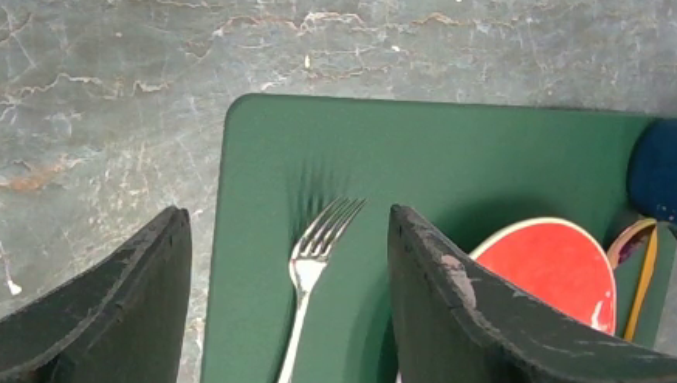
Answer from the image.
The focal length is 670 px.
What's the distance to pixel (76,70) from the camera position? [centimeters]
Approximately 28.3 cm

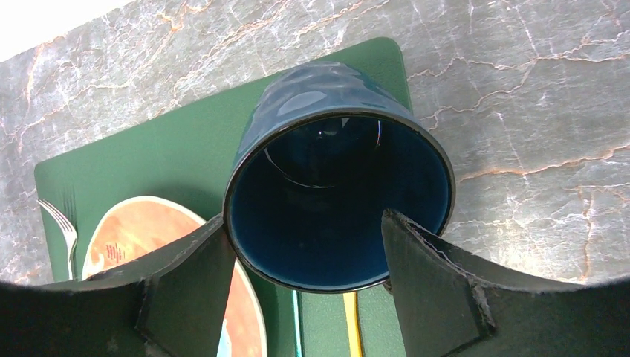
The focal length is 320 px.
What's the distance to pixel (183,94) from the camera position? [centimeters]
Approximately 27.6 cm

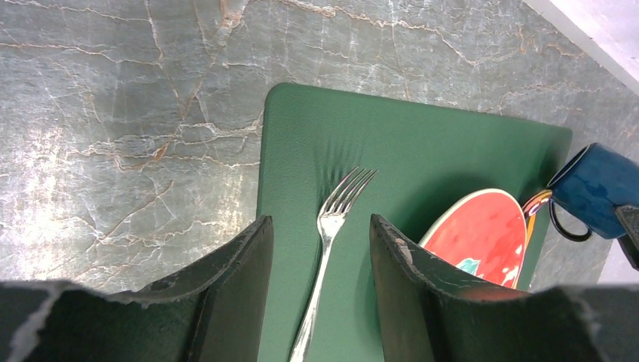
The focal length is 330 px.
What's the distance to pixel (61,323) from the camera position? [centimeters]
Approximately 3.3 cm

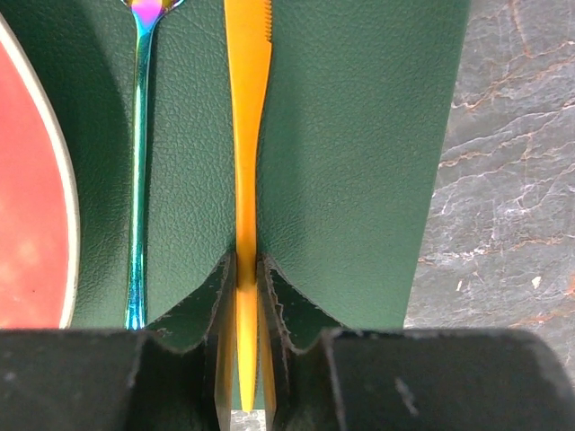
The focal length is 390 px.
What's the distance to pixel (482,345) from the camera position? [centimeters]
Approximately 3.5 cm

